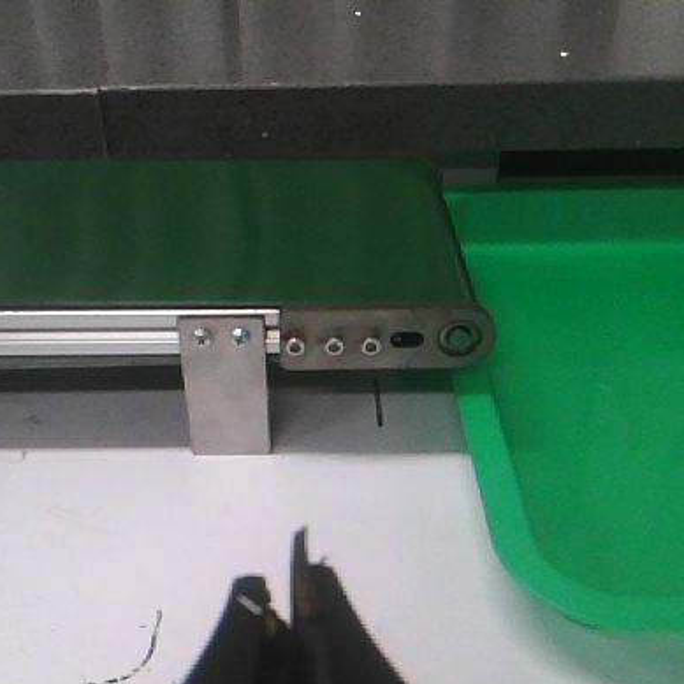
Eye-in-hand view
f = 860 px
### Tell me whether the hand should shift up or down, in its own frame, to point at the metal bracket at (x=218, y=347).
down

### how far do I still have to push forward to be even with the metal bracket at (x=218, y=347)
8.8 in

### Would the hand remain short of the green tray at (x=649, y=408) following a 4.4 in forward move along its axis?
yes

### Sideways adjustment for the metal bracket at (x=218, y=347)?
left by 1.0 in

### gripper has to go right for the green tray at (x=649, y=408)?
yes

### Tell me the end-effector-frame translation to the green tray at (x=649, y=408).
right by 6.3 in, down by 2.6 in, forward by 10.2 in

